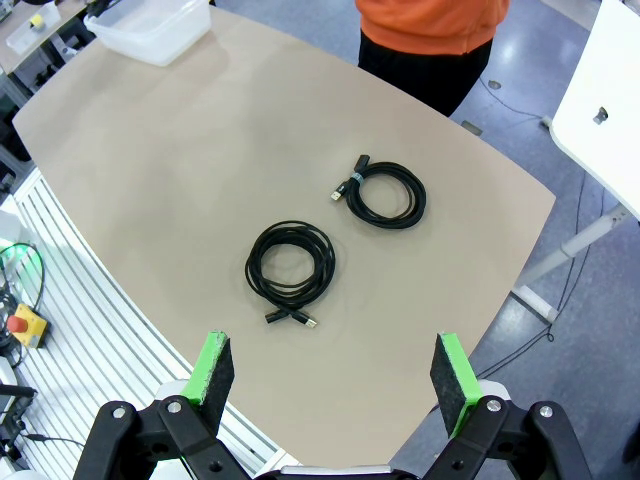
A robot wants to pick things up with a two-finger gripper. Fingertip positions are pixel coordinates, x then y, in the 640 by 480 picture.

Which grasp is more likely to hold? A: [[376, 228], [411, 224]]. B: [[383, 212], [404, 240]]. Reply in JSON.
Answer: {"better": "B", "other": "too_narrow"}

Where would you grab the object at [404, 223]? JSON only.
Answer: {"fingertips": [[366, 238], [377, 205]]}

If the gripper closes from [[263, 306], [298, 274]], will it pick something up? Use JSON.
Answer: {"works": true}

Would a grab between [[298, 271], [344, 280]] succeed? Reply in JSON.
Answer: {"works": true}

